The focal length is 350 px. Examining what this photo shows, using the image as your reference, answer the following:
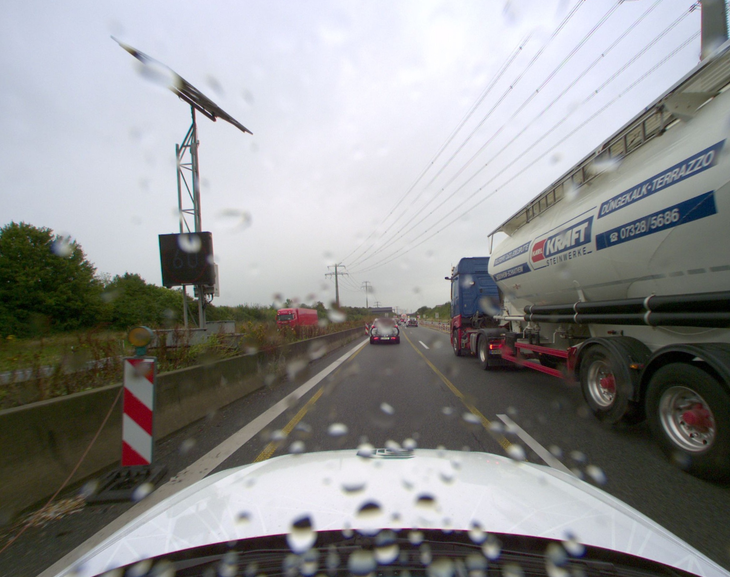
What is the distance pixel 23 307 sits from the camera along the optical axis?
35504mm

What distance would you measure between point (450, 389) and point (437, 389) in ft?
0.98

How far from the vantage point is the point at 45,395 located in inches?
145

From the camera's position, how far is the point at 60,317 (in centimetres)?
3732

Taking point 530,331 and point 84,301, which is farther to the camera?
point 84,301

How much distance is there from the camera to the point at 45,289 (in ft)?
122

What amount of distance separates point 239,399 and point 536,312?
5.86 meters

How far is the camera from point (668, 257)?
3455mm

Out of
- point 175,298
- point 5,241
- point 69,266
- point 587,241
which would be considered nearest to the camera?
point 587,241

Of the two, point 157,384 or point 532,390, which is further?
point 532,390

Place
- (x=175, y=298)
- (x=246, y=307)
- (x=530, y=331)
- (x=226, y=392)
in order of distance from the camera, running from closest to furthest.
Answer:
(x=226, y=392) → (x=530, y=331) → (x=175, y=298) → (x=246, y=307)

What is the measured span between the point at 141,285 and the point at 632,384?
55.4m

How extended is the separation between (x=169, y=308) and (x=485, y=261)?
158 ft

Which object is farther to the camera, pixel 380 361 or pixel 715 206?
pixel 380 361

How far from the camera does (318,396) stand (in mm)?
6884

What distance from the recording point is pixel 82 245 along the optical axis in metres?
41.8

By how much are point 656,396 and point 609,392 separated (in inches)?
30.8

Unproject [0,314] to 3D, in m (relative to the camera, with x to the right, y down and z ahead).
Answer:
(-32.69, 2.48, 32.81)

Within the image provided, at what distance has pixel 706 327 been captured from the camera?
125 inches

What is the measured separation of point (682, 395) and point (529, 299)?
4064 mm

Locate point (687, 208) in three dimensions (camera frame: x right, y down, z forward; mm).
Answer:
(2939, -717, 3107)

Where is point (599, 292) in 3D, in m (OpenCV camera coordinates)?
(3.29, 0.07, 4.75)

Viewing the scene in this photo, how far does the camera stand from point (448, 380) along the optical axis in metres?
8.14
